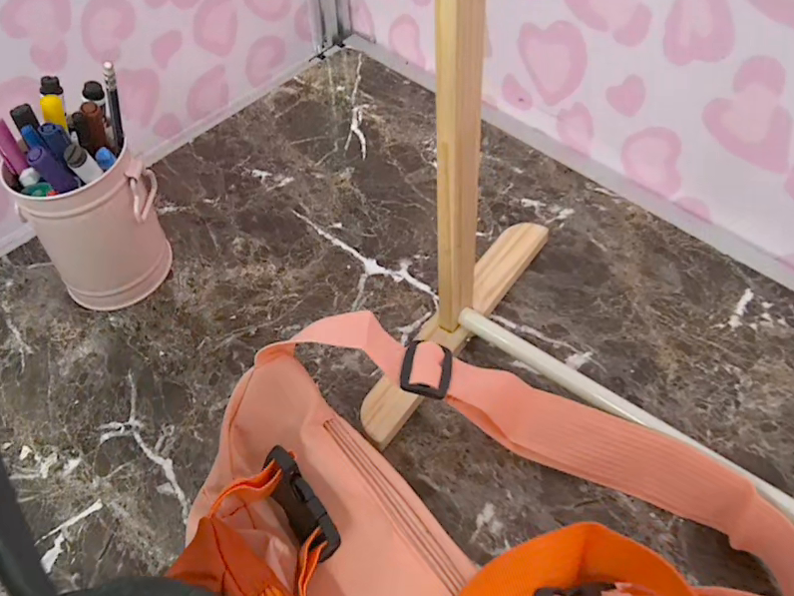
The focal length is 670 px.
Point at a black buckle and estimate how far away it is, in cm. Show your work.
Pixel: (297, 500)
Edge pixels: (270, 451), (329, 556)
Size in the image = sqrt((329 - 270)^2 + (556 - 451)^2) = 120 px
Actual size ≈ 6.7 cm
Distance = focal length * actual size / size in the image = 670 * 6.7 / 120 = 37.4 cm
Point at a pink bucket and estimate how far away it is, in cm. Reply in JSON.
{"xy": [105, 243], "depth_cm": 50.2}
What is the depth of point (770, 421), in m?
0.436
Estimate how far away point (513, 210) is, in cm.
57.3
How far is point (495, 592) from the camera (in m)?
0.338
